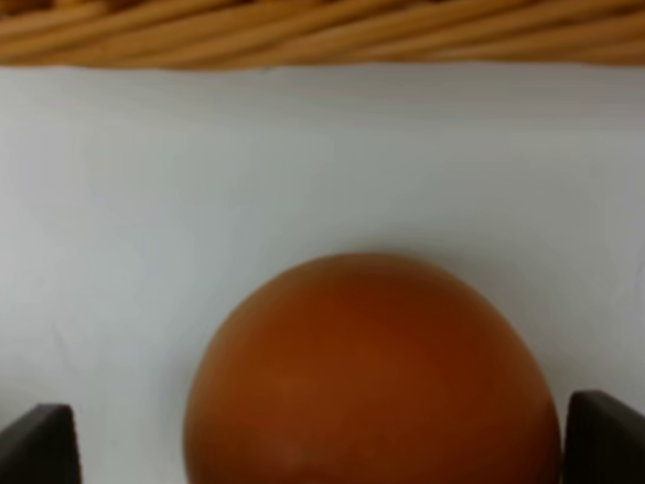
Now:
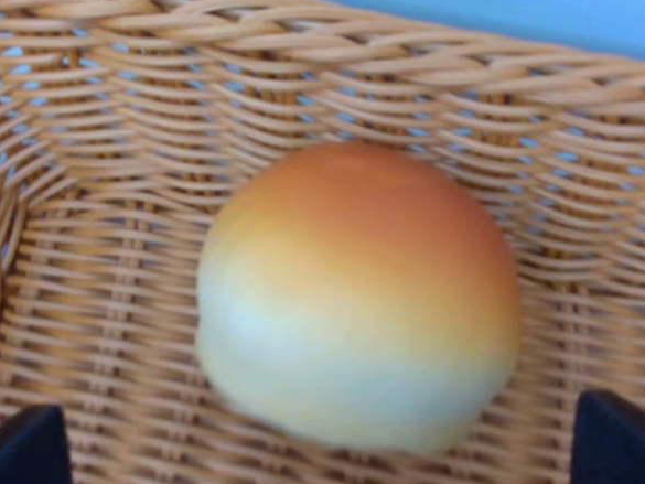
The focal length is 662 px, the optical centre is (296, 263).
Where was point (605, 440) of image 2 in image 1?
on the gripper
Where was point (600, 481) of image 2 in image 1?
on the gripper
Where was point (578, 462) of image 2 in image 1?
on the gripper
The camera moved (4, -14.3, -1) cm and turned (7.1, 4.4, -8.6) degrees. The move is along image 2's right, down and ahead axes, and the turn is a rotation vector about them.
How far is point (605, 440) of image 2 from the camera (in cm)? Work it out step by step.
Same point in image 1: it moves with the camera, so can't triangulate
Depth by eye: about 10.6 cm
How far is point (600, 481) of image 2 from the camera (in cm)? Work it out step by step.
Same point in image 1: it moves with the camera, so can't triangulate
Depth by eye: about 10.9 cm
